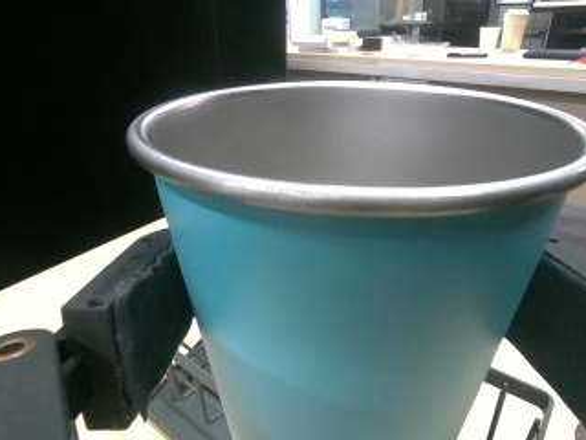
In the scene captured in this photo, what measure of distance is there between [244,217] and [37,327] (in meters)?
0.43

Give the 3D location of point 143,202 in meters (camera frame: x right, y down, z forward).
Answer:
(-0.460, -0.054, 1.246)

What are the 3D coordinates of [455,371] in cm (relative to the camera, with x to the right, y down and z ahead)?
(2.7, 2.5, 6.5)

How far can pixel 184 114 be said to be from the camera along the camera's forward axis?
0.304 ft

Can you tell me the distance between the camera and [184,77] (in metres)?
1.23

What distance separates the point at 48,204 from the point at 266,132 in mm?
1062

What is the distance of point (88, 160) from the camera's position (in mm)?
1059

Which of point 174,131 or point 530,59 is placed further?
point 530,59

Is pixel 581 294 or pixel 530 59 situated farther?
pixel 530 59

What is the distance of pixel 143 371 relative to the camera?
0.07m

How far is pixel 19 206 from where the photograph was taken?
0.94 metres

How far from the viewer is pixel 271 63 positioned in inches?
57.94

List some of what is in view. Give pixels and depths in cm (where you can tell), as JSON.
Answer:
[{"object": "basket", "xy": [519, 404]}, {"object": "cup", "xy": [365, 266], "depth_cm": 5.0}]

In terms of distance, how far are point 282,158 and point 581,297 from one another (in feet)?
0.29

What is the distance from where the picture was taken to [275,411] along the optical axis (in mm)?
72

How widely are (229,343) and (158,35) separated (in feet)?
4.05

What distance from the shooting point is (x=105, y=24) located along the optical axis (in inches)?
39.17

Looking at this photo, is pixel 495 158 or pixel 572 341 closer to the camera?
pixel 572 341
